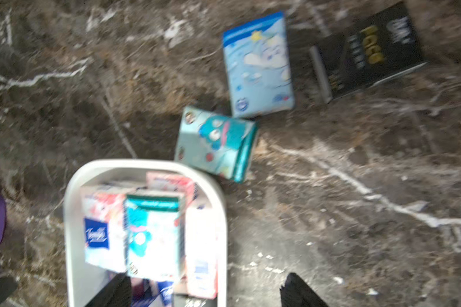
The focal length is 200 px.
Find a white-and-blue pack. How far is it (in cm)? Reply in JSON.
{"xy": [256, 46], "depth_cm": 16.9}
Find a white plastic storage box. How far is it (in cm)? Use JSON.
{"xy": [86, 277], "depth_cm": 21.0}
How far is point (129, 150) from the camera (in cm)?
24.6
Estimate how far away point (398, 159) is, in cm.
17.0
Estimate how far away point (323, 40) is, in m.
0.163
